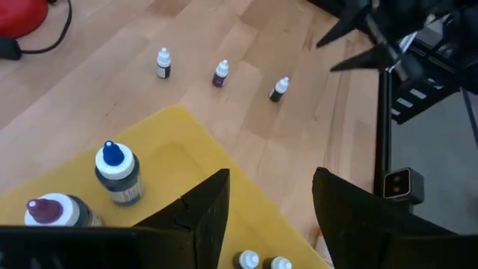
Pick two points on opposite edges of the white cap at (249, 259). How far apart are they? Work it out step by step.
Actual size ~ 2.0 cm
Edge pixels: (239, 259), (258, 259)
Size in the image = 258 - 239 = 19 px
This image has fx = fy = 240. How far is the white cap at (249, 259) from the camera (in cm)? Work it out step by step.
Depth = focal length * actual size / size in the image = 240 * 2.0 / 19 = 25.3 cm
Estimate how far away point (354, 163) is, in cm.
39.9
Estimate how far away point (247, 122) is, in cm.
36.9
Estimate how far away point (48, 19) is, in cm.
34.5
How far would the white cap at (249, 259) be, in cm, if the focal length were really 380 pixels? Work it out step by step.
Depth = focal length * actual size / size in the image = 380 * 2.0 / 19 = 40.0 cm
